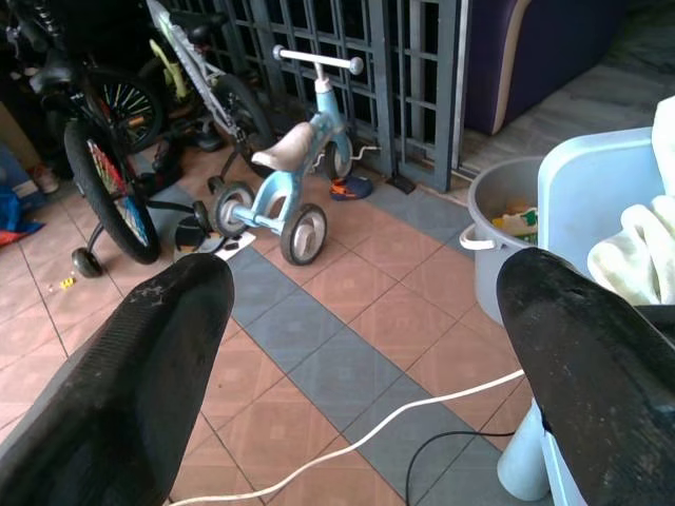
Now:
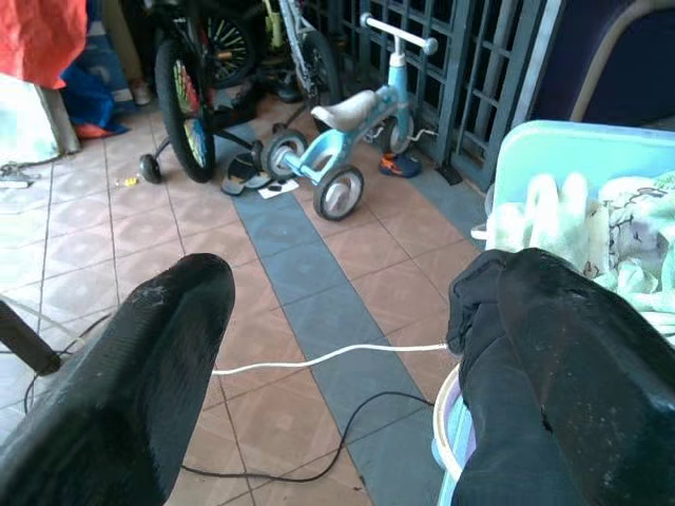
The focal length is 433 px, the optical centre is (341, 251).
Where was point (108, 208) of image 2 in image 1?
[49, 320]
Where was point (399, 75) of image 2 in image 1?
[328, 100]
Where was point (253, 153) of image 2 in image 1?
[198, 215]
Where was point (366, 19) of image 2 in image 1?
[279, 51]
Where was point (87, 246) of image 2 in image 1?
[38, 373]
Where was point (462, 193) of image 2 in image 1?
[421, 199]
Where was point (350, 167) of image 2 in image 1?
[309, 205]
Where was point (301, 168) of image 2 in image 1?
[255, 219]
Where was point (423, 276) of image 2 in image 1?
[418, 297]
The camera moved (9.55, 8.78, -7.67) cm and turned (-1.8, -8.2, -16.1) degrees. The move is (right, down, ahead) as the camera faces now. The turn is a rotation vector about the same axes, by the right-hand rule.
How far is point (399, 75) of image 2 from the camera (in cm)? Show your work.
Match in image 1: (328, 100)
Lens distortion: small
Corrected for the turn = (328, 100) rotated by (1.8, 8.2, 16.1) degrees = (435, 94)
Shift in x = 435 − 399 = 36 px
Pixels from centre = 435 − 341 = 94 px
Depth = (focal length × move right − pixels from centre × move ahead) ÷ shift = (433 × 9.55 − 94 × (-7.67)) ÷ 36 = (4135.15 − (-720.98)) ÷ 36 = 4856.13 ÷ 36 = 134.9 cm
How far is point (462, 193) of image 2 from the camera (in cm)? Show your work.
Match in image 1: (421, 199)
Lens distortion: small
Corrected for the turn = (421, 199) rotated by (1.8, 8.2, 16.1) degrees = (501, 217)
Shift in x = 501 − 462 = 39 px
Pixels from centre = 501 − 341 = 160 px
Depth = (focal length × move right − pixels from centre × move ahead) ÷ shift = (433 × 9.55 − 160 × (-7.67)) ÷ 39 = (4135.15 − (-1227.2)) ÷ 39 = 5362.35 ÷ 39 = 137.5 cm
